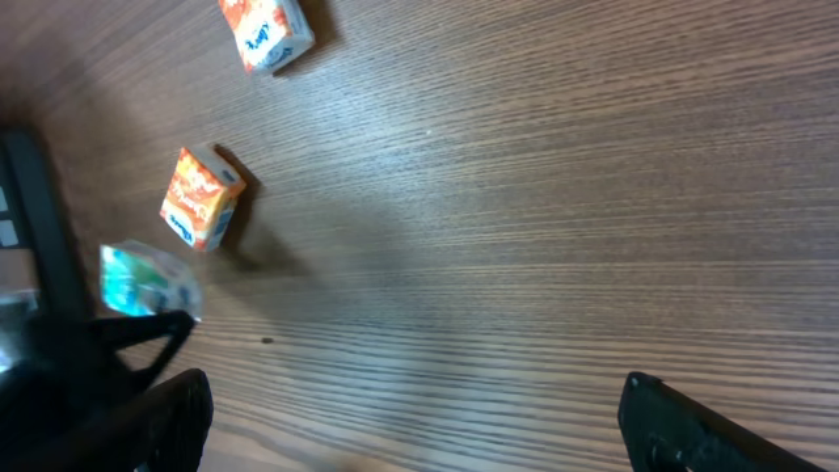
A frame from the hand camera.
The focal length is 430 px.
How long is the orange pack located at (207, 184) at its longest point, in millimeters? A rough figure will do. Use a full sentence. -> From one end to the other, the orange pack located at (207, 184) is roughly 76 mm.
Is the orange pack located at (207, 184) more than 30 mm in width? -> yes
